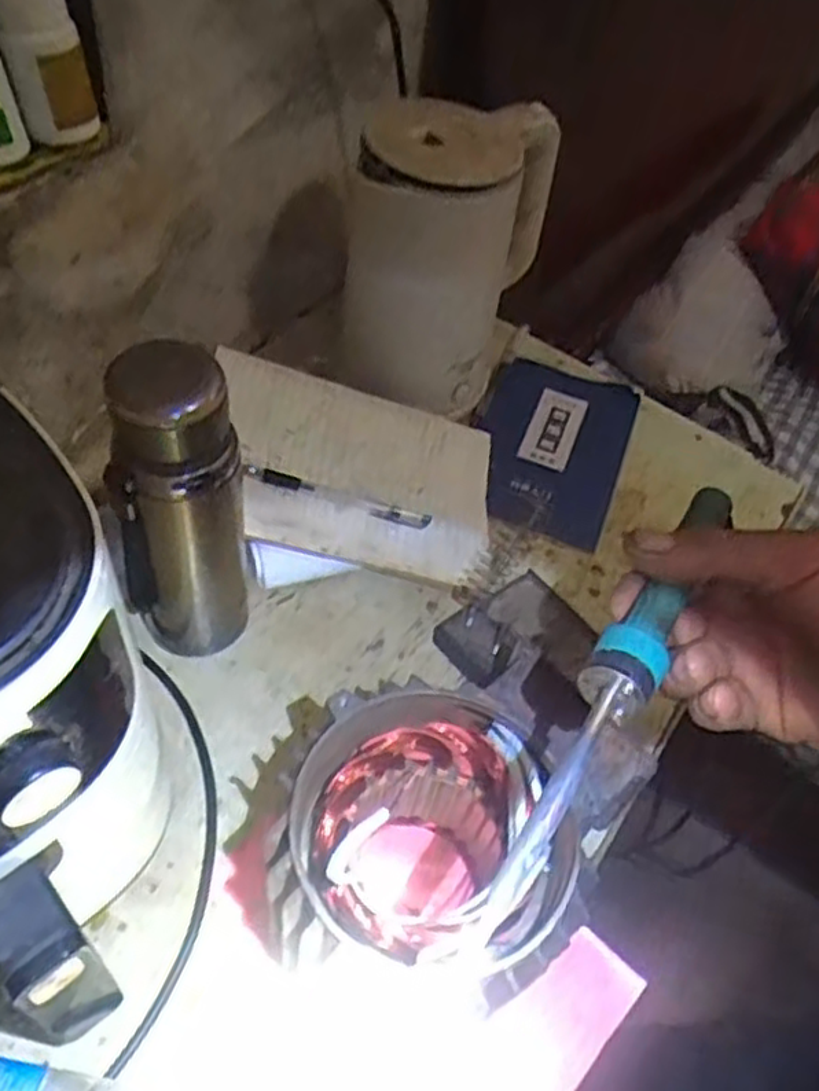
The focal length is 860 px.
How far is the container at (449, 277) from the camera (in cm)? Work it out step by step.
Edge pixels: (466, 105), (406, 405)
True size across the view ≈ 26.7 cm
Size in pixels = √((466 − 406)² + (405 − 105)²) = 306 px
Depth = focal length × true size / size in pixels = 860 × 26.7 / 306 = 75.0 cm
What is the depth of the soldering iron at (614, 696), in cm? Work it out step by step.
Edge pixels: (716, 489), (495, 928)
True size across the view ≈ 18.8 cm
Size in pixels = √((716 − 495)² + (928 − 489)²) = 491 px
Depth = focal length × true size / size in pixels = 860 × 18.8 / 491 = 32.9 cm
